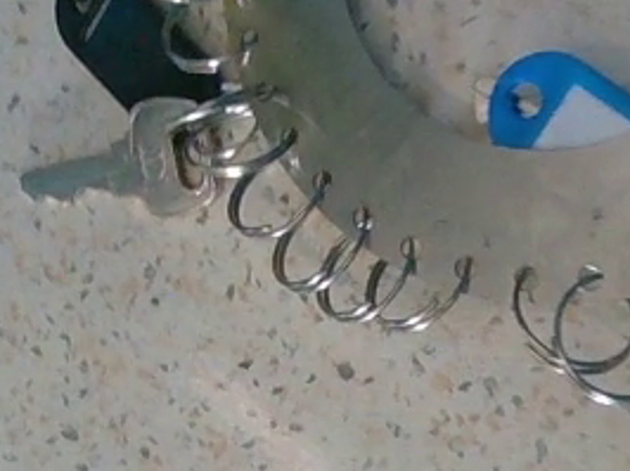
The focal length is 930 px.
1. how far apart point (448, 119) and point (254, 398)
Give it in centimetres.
6.9
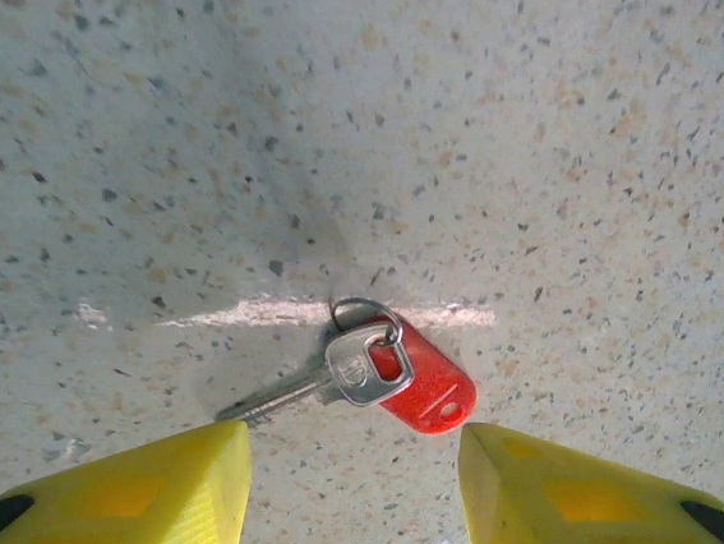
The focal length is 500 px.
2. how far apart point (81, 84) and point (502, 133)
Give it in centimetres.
9.0
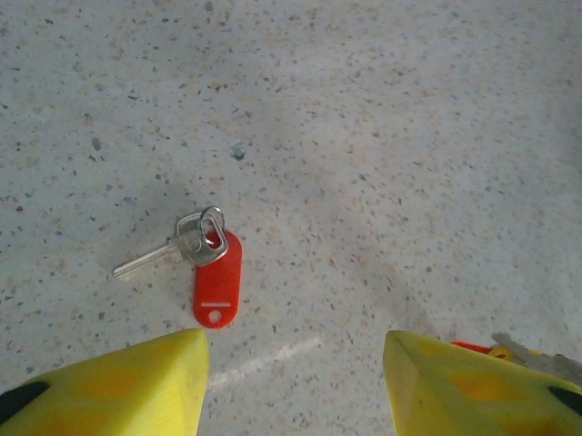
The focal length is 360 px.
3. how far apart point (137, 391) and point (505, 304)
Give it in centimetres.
25.7
